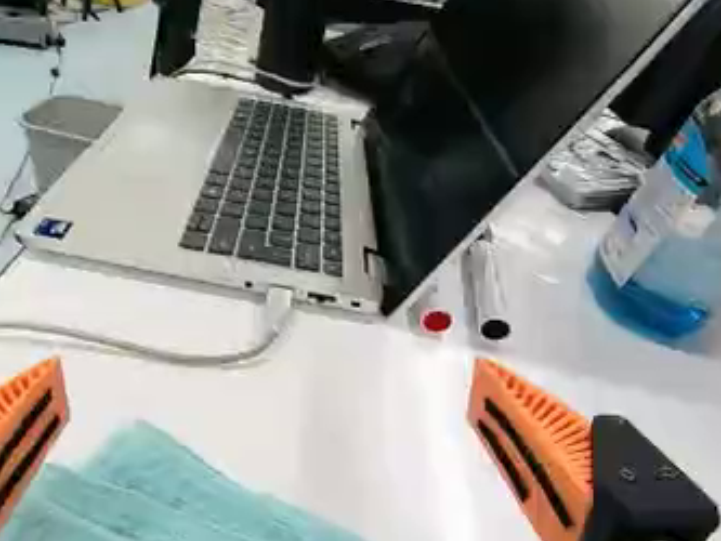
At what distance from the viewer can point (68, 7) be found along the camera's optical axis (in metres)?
3.17

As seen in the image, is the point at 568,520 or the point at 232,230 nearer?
the point at 568,520

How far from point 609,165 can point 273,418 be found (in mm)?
474

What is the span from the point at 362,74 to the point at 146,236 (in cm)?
40.9

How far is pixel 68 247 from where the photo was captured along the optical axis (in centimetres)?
28.0

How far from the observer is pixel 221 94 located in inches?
20.83

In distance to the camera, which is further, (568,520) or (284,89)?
(284,89)

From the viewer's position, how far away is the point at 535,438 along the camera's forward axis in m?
0.15

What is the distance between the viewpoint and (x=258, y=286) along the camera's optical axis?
30.1 cm

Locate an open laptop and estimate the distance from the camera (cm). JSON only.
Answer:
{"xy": [273, 185], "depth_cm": 39.7}

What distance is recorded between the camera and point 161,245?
30.5cm

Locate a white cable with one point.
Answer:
(130, 349)

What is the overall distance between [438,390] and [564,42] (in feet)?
0.63

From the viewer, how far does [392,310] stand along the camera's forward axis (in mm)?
315

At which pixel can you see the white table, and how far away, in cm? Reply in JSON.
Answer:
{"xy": [358, 425], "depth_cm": 25.2}

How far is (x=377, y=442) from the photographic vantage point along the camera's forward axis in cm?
24.9

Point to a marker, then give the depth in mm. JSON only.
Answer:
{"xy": [488, 286], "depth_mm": 354}

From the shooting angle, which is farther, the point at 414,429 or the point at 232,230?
the point at 232,230

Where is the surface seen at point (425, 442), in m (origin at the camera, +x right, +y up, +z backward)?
(0.029, -0.081, -0.258)

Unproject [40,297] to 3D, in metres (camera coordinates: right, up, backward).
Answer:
(-0.172, -0.015, -0.253)

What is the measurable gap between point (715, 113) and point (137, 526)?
0.37 m
